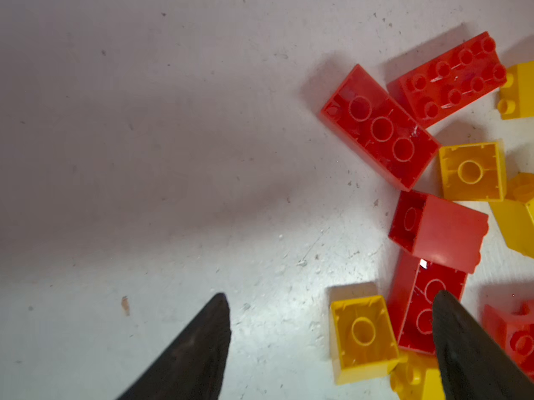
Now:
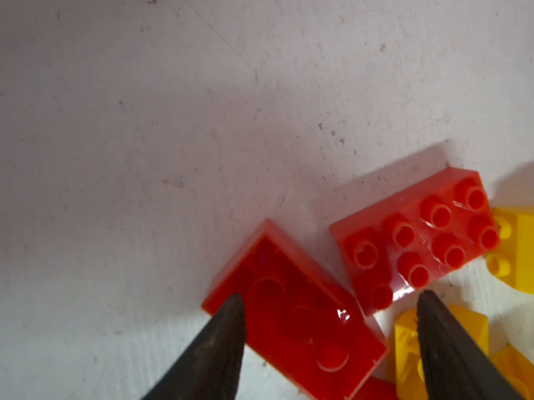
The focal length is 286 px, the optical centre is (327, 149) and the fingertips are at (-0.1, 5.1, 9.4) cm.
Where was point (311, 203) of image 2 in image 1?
[374, 68]
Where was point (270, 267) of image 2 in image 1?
[360, 89]
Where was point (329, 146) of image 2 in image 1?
[382, 28]
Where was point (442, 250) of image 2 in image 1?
[469, 81]
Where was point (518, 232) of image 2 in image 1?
[518, 78]
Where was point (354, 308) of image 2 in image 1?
[416, 123]
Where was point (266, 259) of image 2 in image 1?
[356, 83]
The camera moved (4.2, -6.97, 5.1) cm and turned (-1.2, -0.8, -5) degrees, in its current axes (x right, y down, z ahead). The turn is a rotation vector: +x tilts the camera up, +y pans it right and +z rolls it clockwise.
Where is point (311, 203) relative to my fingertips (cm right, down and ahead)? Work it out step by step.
Same point in image 1: (374, 68)
Lens distortion: small
Without the rotation = (374, 68) rotated by (1.2, 0.8, 5) degrees = (386, 66)
Disparity in y = 66 - 203 = -137 px
Pixels from centre = 66 - 149 = -83 px
Depth = (focal length × move down - pixels from centre × move ahead) / disparity = (286 × (-6.97) - (-83) × 5.1) / (-137) = (-1993.42 - (-423.3)) / (-137) = -1570.12 / (-137) = 11.5 cm
Right of the camera ≈ -0.6 cm
Down from the camera ≈ 2.0 cm
From the fingertips = (right, down, depth) - fingertips = (-0.6, 2.0, 11.5) - (-0.1, 5.1, 9.4) = (-0.5, -3.1, 2.1) cm
Between the fingers? no
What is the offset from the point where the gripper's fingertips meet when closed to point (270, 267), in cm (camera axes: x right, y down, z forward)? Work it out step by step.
Same point in image 1: (360, 89)
Lens distortion: small
Without the rotation = (360, 89) rotated by (1.2, 0.8, 5) degrees = (370, 86)
Disparity in y = 86 - 267 = -181 px
Pixels from centre = 86 - 149 = -63 px
Depth = (focal length × move down - pixels from centre × move ahead) / disparity = (286 × (-6.97) - (-63) × 5.1) / (-181) = (-1993.42 - (-321.3)) / (-181) = -1672.12 / (-181) = 9.2 cm
Right of the camera ≈ -1.8 cm
Down from the camera ≈ 3.6 cm
From the fingertips = (right, down, depth) - fingertips = (-1.8, 3.6, 9.2) - (-0.1, 5.1, 9.4) = (-1.7, -1.5, -0.2) cm
Between the fingers? maybe
